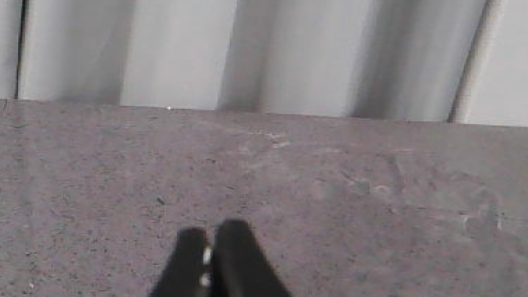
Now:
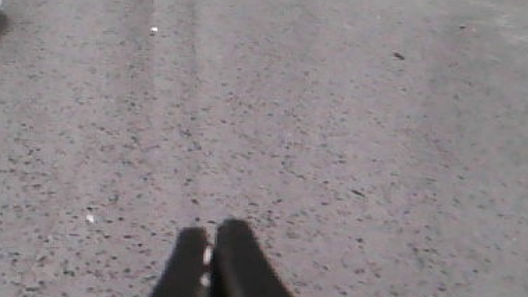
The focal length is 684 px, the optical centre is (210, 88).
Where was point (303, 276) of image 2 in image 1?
out of view
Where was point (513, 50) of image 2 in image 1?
[244, 181]
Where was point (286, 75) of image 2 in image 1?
[75, 237]
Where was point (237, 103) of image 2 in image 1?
[36, 272]
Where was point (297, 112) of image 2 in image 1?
[78, 273]
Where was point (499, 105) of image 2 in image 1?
hidden
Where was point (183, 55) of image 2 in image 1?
out of view
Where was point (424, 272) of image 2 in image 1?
out of view
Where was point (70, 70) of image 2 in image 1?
out of view
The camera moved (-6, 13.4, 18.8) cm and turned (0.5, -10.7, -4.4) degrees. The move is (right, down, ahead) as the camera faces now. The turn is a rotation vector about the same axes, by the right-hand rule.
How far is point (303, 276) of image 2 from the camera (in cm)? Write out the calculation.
In image 1: out of view, so can't triangulate
Depth ≈ 25.1 cm
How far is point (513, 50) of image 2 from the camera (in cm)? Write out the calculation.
In image 1: (244, 181)
Lens distortion: small
With the camera's turn undone = (244, 181) rotated by (-0.5, 10.7, 4.4) degrees = (367, 197)
Shift in y = 197 - 50 = 147 px
Pixels from centre = 197 - 88 = 109 px
Depth = (focal length * move down - pixels from centre * move ahead) / shift = (684 * 13.4 - 109 * 18.8) / 147 = (9165.6 - 2049.2) / 147 = 7116.4 / 147 = 48.4 cm
